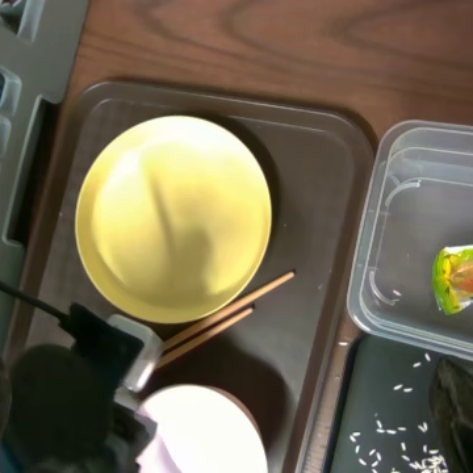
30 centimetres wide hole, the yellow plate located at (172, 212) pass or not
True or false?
true
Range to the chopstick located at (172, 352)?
39.0 centimetres
